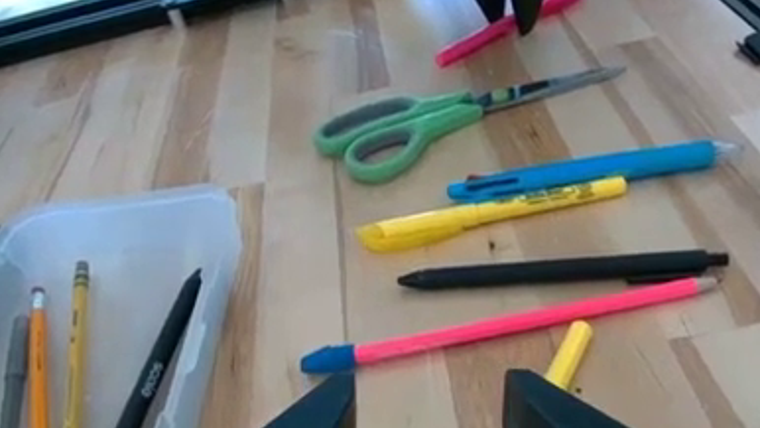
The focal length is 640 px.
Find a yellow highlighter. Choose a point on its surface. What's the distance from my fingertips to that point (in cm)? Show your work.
Where the fingertips would meet: at (433, 404), depth ≈ 11.0 cm
Yellow highlighter: at (485, 214), depth ≈ 32.2 cm
Ahead = object depth - fingertip depth = 32.2 - 11.0 = 21.2 cm
Right of the fingertips ≈ 4.6 cm
Down from the fingertips ≈ -5.9 cm
Total distance = √(ahead² + right² + down²) = √(21.2² + 4.6² + (-5.9)²) = 22.5 cm
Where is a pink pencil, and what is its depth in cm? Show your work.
Pixel: (514, 326)
Opposite edges: (303, 365), (709, 280)
Apparent size = √((709 - 303)² + (365 - 280)²) = 415 px
Real size ≈ 17.8 cm
Distance = focal length × real size / apparent size = 640 × 17.8 / 415 = 27.5 cm
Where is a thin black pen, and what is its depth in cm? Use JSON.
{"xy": [564, 271], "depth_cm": 28.7}
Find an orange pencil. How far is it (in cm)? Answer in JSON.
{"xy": [38, 401], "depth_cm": 29.1}
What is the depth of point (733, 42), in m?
0.40
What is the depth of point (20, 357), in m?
0.31
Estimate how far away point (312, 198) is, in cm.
37.3
